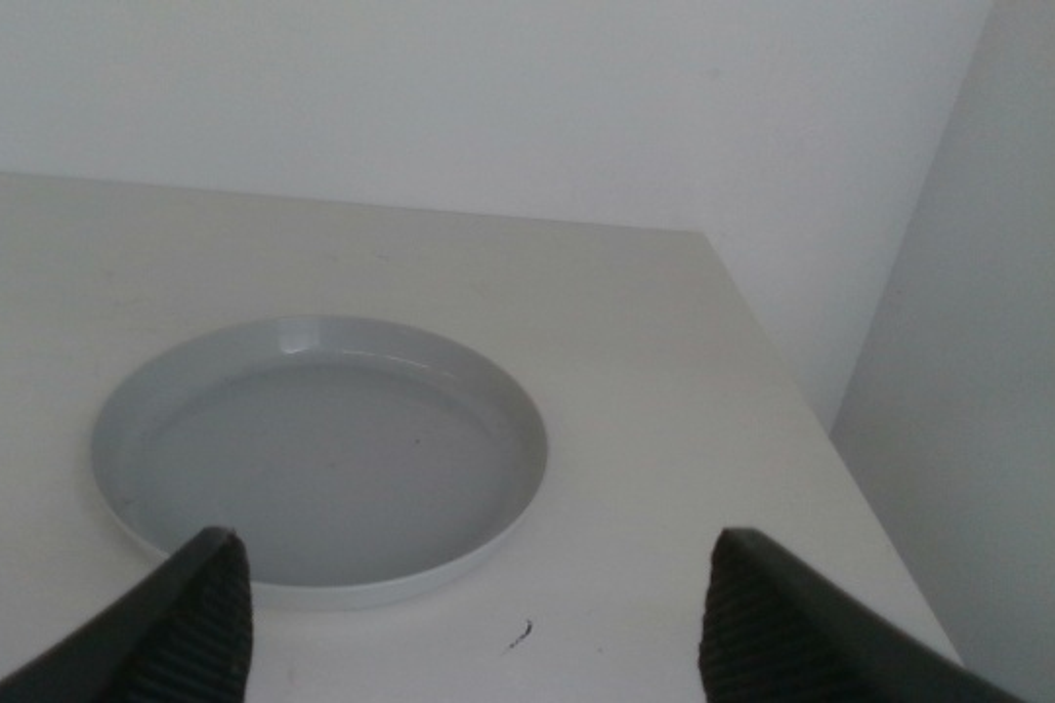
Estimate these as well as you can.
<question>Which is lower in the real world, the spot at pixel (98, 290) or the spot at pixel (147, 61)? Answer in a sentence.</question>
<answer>The spot at pixel (98, 290) is lower.</answer>
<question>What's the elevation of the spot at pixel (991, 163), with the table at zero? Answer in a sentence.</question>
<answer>Its height is 88 millimeters.</answer>
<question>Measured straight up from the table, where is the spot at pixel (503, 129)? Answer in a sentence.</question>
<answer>Its height is 65 millimeters.</answer>
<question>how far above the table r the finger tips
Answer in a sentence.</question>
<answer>I'd estimate 158 millimeters.</answer>
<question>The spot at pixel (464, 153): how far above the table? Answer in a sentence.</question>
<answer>It's 45 millimeters up.</answer>
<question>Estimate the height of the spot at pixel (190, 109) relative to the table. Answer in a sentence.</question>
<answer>Its height is 58 millimeters.</answer>
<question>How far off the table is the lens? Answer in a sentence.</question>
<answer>The camera is at 245 millimeters.</answer>
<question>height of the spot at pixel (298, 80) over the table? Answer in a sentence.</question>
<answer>Its height is 85 millimeters.</answer>
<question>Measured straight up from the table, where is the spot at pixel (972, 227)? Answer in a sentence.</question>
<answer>It's 47 millimeters up.</answer>
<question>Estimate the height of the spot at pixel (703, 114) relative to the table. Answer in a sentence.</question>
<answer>Its height is 87 millimeters.</answer>
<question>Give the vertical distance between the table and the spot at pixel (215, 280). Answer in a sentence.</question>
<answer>Its height is 0 millimeters.</answer>
